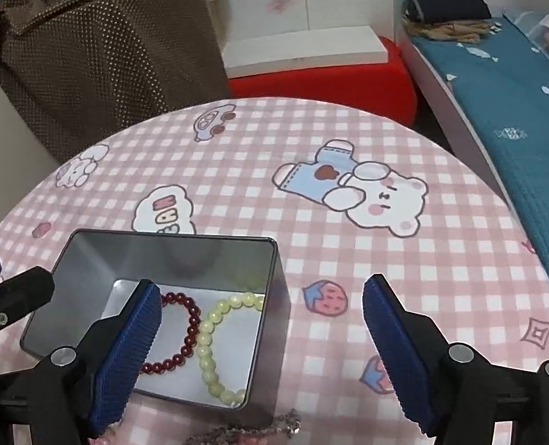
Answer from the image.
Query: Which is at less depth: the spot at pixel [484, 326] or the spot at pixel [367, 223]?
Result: The spot at pixel [484, 326]
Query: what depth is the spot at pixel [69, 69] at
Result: About 0.724 m
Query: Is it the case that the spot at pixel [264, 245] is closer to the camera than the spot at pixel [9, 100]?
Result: Yes
